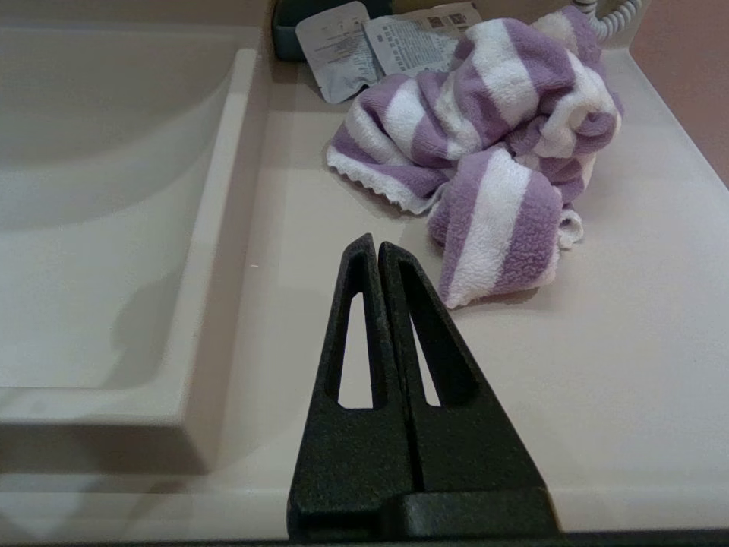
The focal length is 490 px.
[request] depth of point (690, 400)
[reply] 10.7 inches
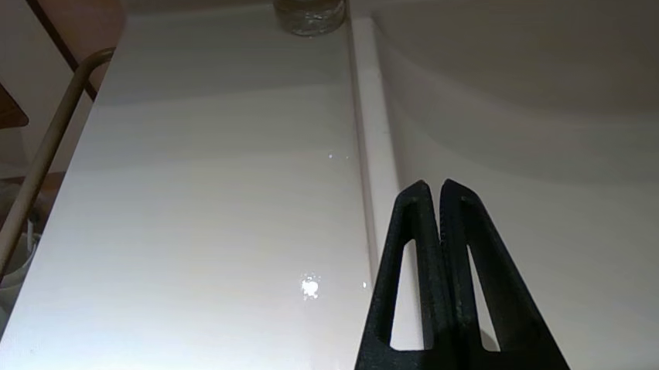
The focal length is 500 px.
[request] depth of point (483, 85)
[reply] 17.3 inches
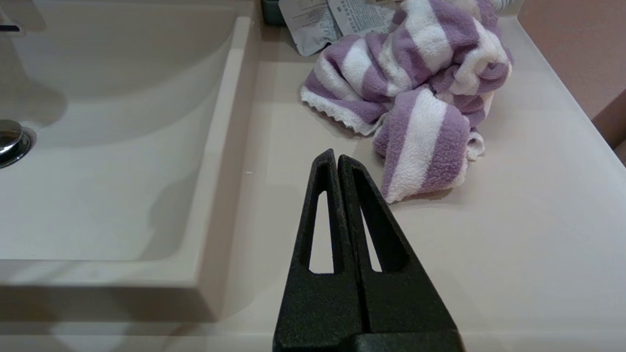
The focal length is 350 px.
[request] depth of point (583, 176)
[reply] 12.5 inches
